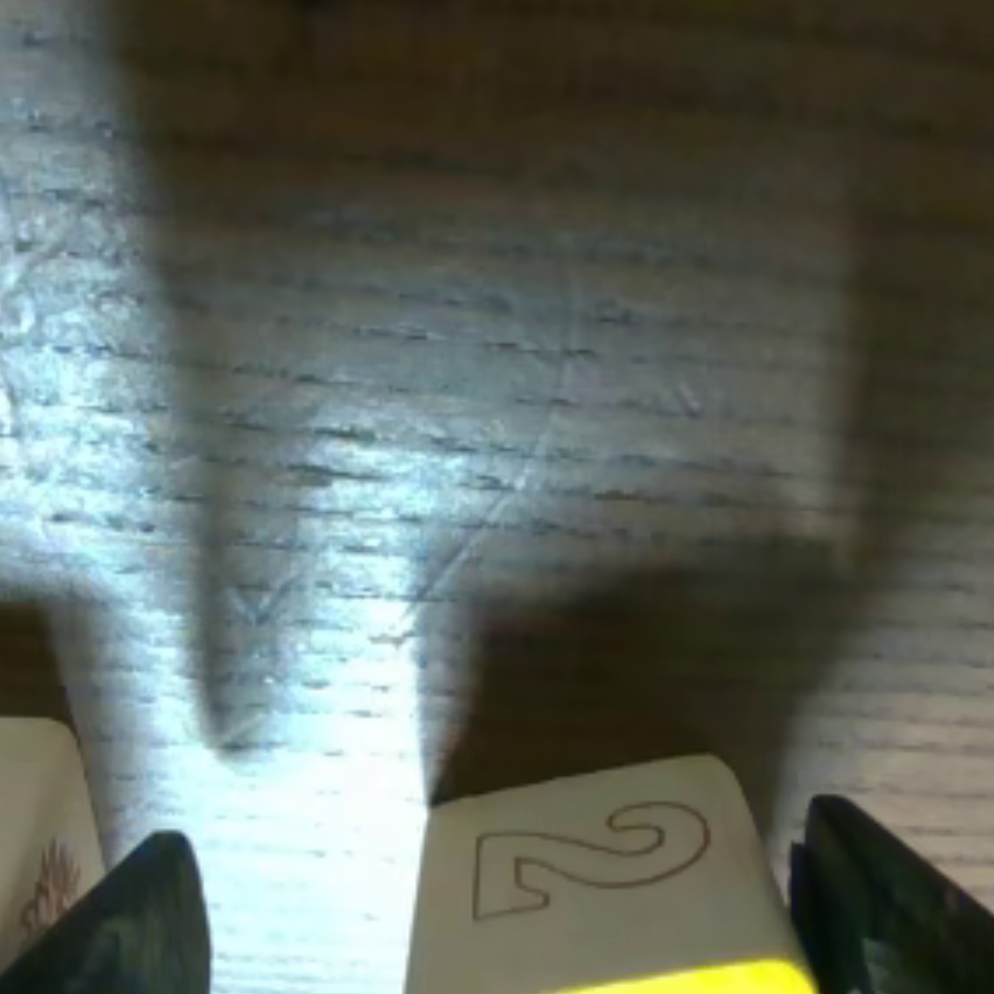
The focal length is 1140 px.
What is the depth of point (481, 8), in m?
0.070
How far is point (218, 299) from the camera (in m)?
0.080
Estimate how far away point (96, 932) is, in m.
0.072
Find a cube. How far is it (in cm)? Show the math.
Position in the image: (610, 992)
Opposite edges: (414, 945), (799, 945)
Span in pixels = 799 - 414 = 385 px
True span ~ 3.1 cm
Distance from the camera = focal length * true span / span in pixels = 1140 * 3.1 / 385 = 9.2 cm
